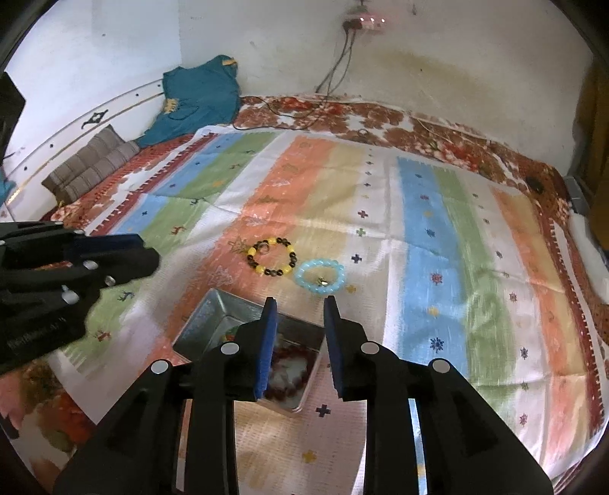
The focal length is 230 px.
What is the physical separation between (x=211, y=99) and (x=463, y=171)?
1.00 m

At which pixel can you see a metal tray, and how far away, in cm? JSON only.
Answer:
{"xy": [213, 308], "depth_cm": 25.6}

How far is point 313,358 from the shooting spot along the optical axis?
251 mm

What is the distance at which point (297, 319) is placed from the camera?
0.23 m

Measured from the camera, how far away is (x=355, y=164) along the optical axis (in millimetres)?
572

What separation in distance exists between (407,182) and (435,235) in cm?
18.7

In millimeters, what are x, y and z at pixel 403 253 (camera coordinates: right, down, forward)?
(165, 6, 363)

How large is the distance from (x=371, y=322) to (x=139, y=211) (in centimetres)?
52.5

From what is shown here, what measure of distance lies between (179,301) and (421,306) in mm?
350

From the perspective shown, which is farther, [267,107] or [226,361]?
[267,107]

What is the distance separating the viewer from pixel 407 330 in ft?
0.92

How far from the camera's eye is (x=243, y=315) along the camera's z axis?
266mm

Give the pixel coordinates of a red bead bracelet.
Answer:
[289,354]

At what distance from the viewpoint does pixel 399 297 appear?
1.035 feet

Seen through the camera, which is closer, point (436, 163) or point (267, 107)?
point (436, 163)

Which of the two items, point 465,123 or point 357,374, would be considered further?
point 465,123

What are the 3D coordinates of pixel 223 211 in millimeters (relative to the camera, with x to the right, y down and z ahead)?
(-155, -72, 434)

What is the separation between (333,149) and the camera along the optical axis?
2.063ft

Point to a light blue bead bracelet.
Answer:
[321, 276]

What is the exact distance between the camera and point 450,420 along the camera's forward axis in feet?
0.14

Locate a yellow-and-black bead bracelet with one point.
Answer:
(271, 257)
